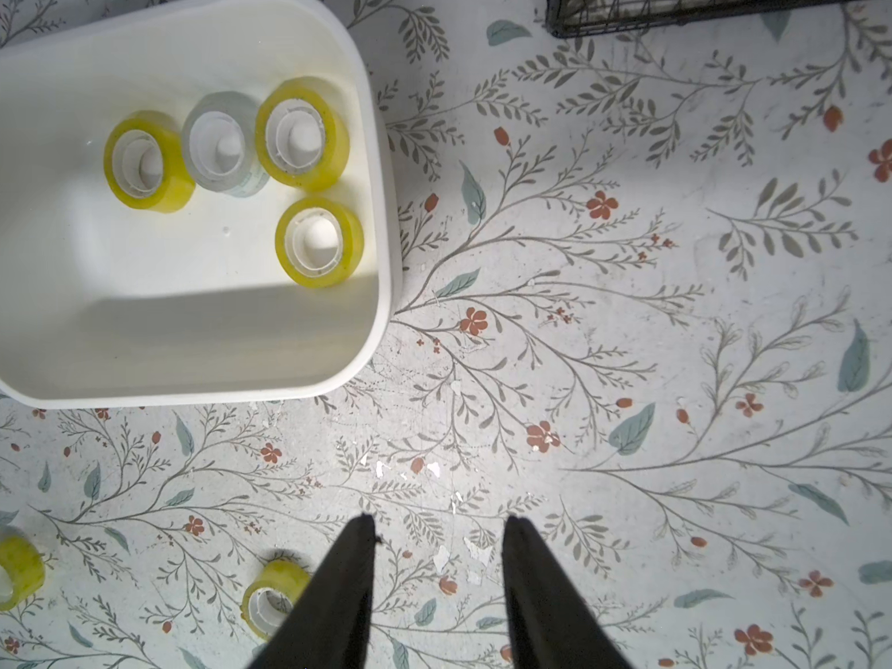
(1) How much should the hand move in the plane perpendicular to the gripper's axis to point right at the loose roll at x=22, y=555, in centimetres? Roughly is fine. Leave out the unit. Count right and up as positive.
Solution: (-34, -21)
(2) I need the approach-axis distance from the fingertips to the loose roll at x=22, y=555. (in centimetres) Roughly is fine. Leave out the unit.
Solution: 13
